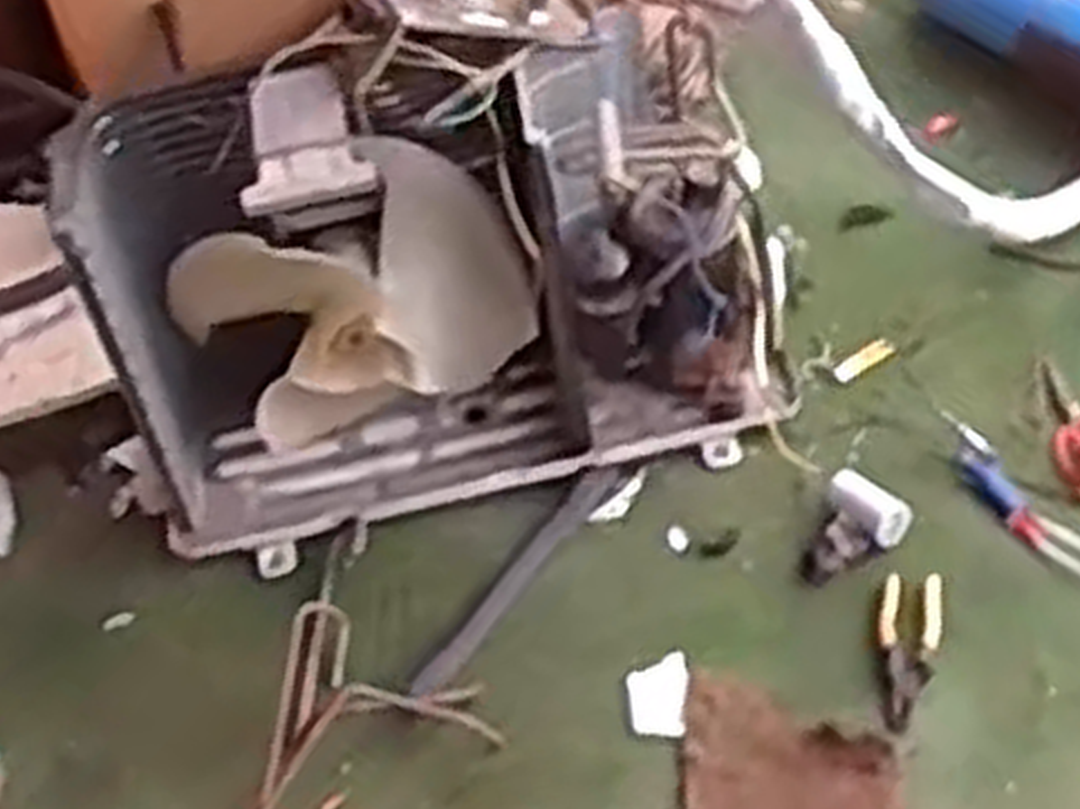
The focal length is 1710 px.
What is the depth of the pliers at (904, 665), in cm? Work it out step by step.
Opposite edges: (899, 574), (895, 737)
Real span across the line of sight: about 17.4 cm
Span in the image = sqrt((899 - 895)^2 + (737 - 574)^2) = 163 px
Distance = focal length * real span / span in the image = 1710 * 17.4 / 163 = 182.5 cm
